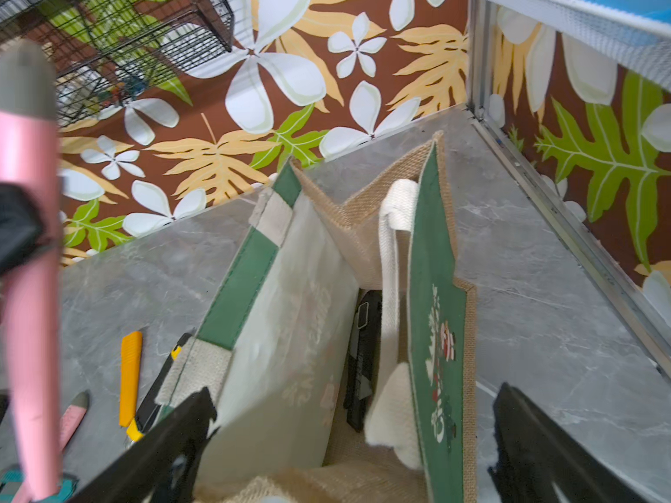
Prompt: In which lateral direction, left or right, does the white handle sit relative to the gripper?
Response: right

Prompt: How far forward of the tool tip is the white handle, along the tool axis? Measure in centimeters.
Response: about 8.4 cm

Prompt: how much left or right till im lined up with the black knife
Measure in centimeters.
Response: 2.1 cm right

